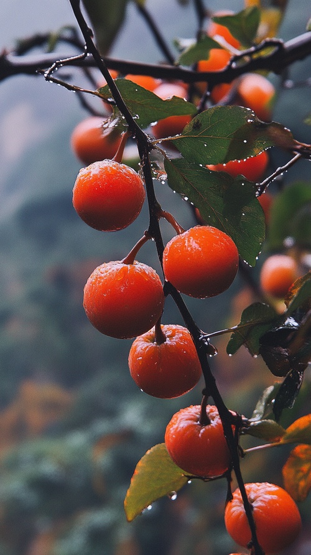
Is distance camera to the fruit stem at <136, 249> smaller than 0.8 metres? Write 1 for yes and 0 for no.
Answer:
1
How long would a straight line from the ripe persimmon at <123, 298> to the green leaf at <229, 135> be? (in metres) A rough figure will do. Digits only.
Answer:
0.13
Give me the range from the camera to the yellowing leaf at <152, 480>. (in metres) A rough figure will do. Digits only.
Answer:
0.59
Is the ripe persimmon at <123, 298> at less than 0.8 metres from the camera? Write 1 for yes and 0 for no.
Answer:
1
